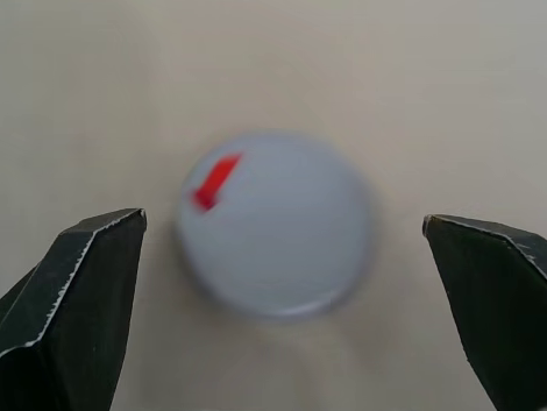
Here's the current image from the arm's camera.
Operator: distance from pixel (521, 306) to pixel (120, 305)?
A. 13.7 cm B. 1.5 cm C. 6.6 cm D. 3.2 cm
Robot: C
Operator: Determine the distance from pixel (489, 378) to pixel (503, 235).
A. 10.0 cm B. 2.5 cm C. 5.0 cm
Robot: B
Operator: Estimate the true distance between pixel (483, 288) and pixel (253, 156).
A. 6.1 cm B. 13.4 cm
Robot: A
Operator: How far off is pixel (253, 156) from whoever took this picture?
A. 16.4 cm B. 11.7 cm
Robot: B
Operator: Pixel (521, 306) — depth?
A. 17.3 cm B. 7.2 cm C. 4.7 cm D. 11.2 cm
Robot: B
